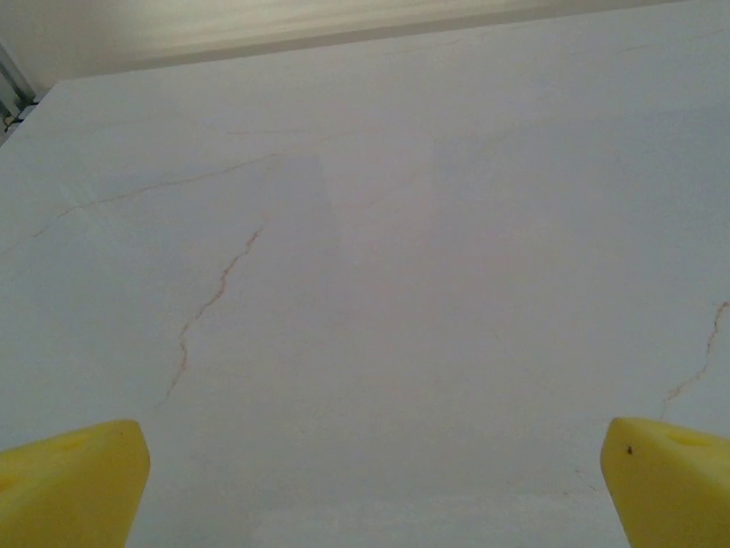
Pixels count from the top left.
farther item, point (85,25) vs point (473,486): Point (85,25)
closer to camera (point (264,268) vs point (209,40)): Point (264,268)
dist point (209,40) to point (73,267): 10.1 inches
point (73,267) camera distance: 9.2 inches
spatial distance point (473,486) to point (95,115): 14.3 inches
